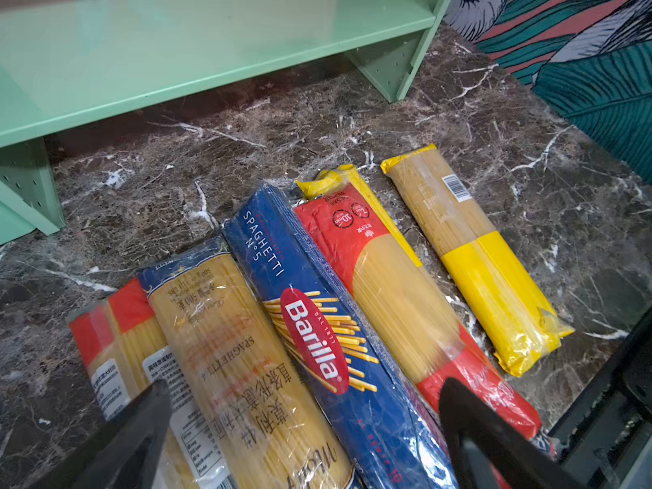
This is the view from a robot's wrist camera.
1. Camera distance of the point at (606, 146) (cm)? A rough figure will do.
56 centimetres from the camera.
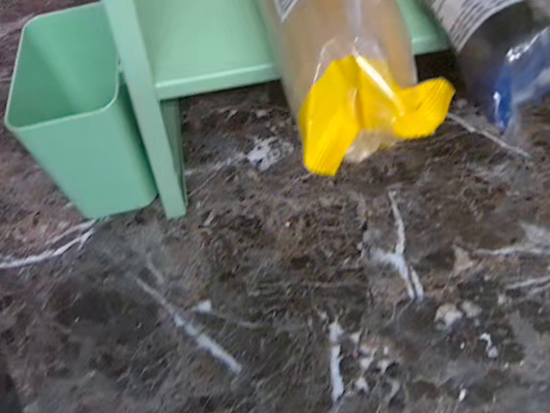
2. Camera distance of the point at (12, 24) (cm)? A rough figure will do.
49 centimetres from the camera.
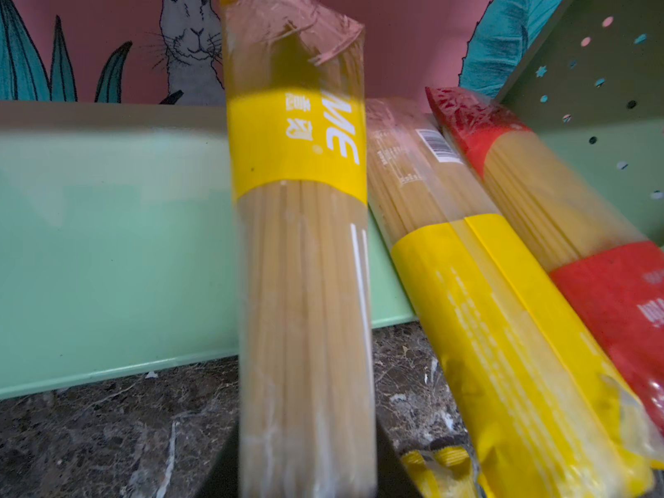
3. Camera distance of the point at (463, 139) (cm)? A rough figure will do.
24 centimetres from the camera.
